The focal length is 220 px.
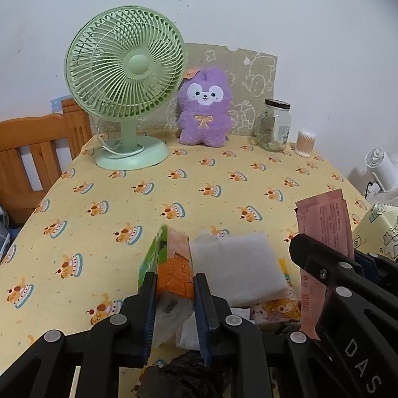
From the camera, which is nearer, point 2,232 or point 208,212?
point 208,212

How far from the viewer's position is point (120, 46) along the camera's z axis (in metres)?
0.257

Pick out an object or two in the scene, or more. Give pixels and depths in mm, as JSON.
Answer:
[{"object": "bench", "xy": [107, 223], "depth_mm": 281}, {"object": "orange pack", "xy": [174, 276], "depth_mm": 106}]

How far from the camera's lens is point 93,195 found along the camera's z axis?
1.112ft

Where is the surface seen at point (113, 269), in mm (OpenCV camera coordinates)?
(-95, 78, 220)

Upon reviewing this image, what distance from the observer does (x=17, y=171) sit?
1.905ft

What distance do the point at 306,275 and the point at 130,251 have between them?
0.199 meters

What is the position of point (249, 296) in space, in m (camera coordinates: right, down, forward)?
(0.045, 0.082, 0.168)

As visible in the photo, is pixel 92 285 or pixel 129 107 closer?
pixel 92 285

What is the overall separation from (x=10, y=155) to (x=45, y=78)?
1.009 ft

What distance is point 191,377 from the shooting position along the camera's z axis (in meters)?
0.110

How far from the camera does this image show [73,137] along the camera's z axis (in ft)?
1.821

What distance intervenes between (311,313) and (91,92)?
1.227 feet

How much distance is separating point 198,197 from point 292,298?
218mm

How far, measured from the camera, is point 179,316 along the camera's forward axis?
0.339 ft

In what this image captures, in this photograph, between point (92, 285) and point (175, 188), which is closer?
point (92, 285)

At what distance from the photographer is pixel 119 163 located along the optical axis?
418 millimetres

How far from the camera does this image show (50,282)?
7.48 inches
